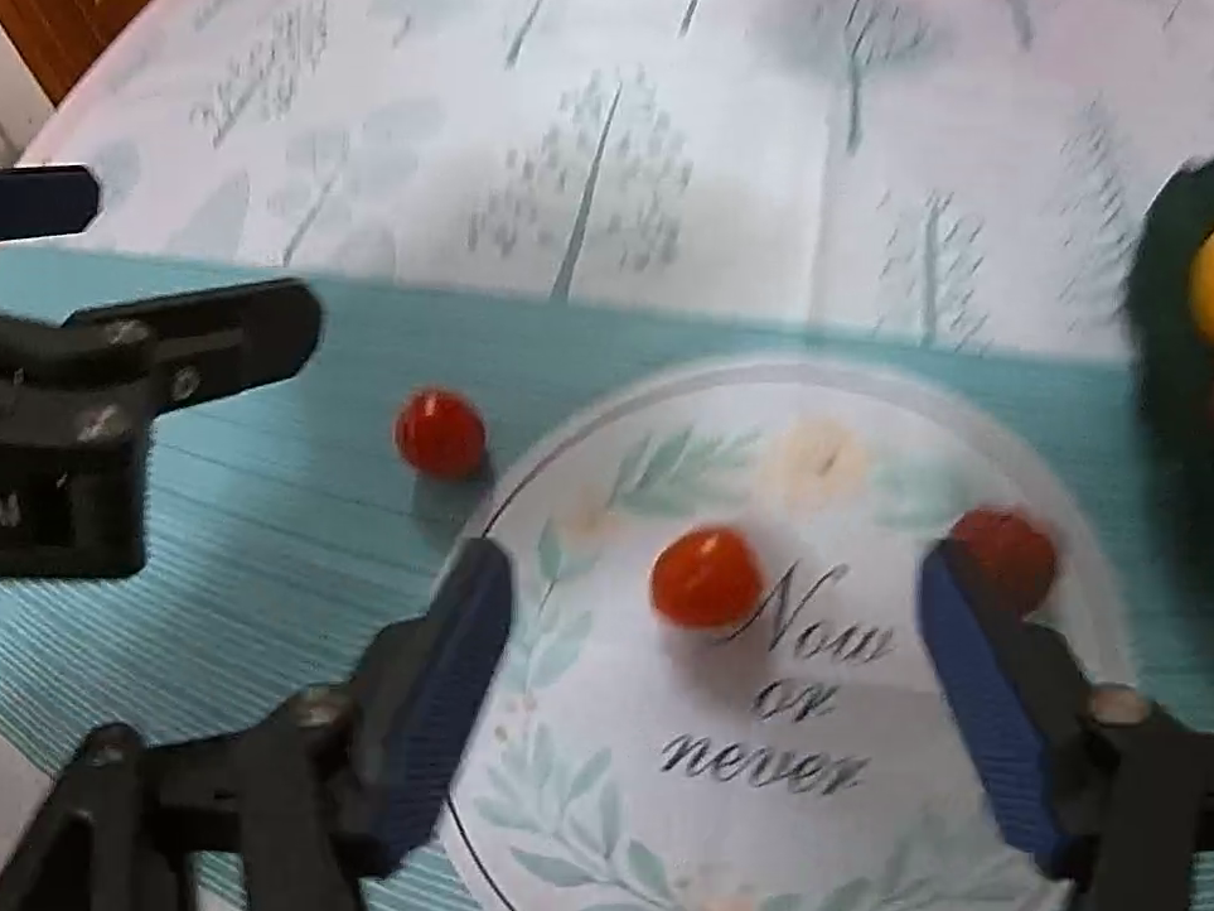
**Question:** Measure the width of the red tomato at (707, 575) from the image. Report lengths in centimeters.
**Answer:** About 2.9 centimeters across.

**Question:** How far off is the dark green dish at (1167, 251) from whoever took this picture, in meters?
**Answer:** Close to 0.229 meters.

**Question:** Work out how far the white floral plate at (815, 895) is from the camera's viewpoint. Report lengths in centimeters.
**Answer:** It's 15.8 centimeters away.

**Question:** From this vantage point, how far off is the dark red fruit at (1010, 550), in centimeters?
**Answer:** 17.8 centimeters or so.

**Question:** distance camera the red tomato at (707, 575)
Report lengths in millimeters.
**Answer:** I'd say 184 millimeters.

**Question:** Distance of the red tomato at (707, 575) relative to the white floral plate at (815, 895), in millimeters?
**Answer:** Roughly 90 millimeters.

